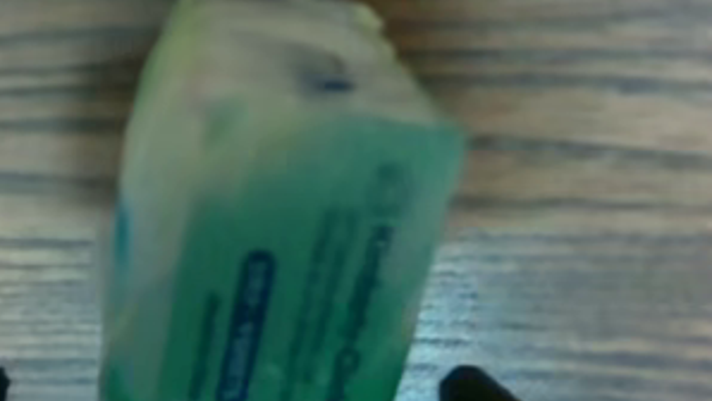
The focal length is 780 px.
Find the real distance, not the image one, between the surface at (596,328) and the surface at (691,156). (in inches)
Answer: Looks like 1.2 in.
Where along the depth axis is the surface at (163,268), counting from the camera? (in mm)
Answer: Estimated at 65 mm.
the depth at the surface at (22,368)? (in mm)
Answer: About 127 mm.
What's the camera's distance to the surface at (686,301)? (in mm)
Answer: It's roughly 124 mm from the lens.
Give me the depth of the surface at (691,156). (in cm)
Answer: It's roughly 11.5 cm from the lens.
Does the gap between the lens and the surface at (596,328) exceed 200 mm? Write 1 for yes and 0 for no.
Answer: 0
